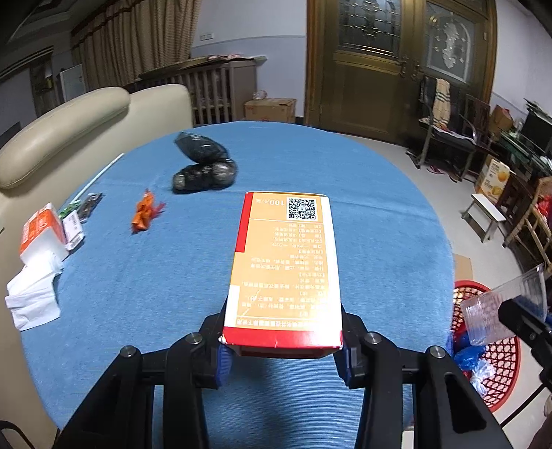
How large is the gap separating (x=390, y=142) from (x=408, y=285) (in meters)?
2.628

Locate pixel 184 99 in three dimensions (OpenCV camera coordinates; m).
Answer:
(-0.405, -0.564, 0.835)

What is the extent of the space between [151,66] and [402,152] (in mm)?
3375

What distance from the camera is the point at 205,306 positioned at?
22.0 cm

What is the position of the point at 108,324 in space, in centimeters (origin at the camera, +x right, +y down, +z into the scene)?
(-19.8, 11.4, 19.1)

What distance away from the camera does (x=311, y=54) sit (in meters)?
1.891

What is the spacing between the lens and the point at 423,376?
0.053m

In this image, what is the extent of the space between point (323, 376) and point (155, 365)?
0.517ft

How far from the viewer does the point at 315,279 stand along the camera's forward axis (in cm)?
9.0

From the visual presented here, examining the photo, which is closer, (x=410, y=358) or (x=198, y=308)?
(x=410, y=358)

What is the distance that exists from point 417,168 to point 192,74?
7.677 feet

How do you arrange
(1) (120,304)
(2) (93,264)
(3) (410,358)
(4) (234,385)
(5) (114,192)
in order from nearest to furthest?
1. (3) (410,358)
2. (4) (234,385)
3. (1) (120,304)
4. (2) (93,264)
5. (5) (114,192)

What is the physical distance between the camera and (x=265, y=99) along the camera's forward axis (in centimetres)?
220.9

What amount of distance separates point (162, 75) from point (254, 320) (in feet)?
8.228

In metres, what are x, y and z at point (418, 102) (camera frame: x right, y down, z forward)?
(1.572, -1.394, 1.883)

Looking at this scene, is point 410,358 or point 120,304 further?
point 120,304

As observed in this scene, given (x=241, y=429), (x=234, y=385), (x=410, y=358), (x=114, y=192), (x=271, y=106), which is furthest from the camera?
(x=271, y=106)

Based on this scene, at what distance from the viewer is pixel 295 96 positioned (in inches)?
89.66

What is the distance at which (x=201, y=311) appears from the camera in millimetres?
216

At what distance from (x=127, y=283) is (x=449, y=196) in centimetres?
212.0

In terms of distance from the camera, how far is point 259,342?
73 mm

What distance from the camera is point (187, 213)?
0.338 m

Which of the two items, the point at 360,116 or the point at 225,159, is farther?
the point at 360,116
